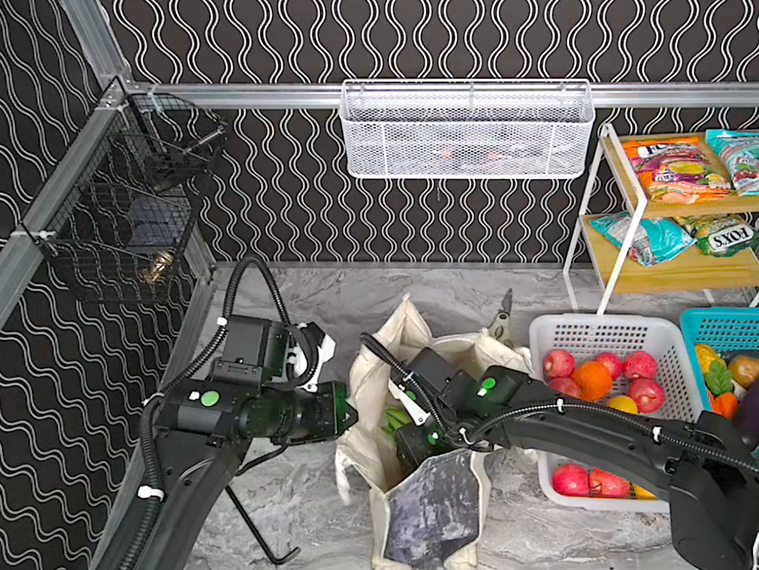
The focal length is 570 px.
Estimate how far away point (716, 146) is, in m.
0.914
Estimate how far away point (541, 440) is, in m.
0.573
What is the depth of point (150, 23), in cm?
88.4
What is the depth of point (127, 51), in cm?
90.9
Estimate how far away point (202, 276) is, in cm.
126.1
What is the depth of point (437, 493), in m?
0.733
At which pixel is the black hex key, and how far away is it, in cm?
(295, 550), 85.8 cm
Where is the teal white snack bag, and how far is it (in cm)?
(656, 239), 101.6 cm
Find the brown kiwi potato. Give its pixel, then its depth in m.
(744, 370), 1.006 m
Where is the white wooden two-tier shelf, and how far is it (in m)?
(718, 208), 0.842 m
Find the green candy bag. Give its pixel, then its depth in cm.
(723, 235), 102.1 cm
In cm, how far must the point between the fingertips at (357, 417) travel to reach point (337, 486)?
9.3
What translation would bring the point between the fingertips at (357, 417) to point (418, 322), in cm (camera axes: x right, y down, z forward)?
7.9, -12.7, 5.4
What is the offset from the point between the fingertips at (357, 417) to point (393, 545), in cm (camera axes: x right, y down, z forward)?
4.8, 16.9, -0.4
